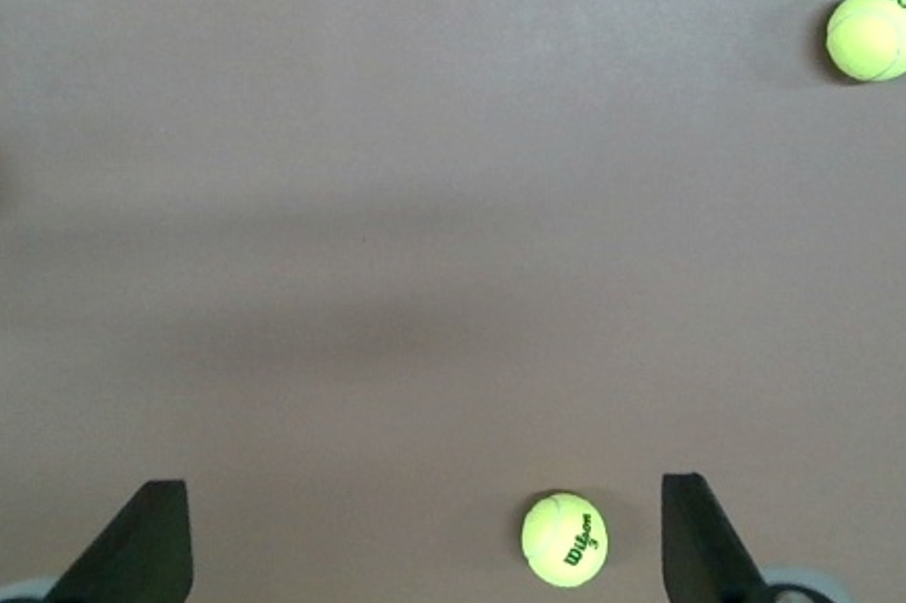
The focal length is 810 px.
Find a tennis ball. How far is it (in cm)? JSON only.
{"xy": [562, 537], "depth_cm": 61.0}
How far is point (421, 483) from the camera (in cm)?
66.9
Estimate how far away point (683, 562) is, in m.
0.14
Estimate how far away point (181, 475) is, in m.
0.68
